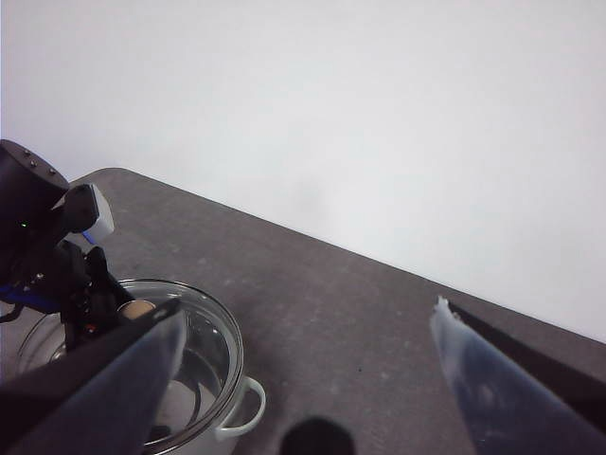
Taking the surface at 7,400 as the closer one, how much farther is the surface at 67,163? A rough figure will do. 43 in
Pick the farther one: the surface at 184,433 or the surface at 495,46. the surface at 495,46
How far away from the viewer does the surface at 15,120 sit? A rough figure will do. 45 in
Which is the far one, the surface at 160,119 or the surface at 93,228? the surface at 160,119
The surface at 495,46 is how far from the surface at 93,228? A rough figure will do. 23 in
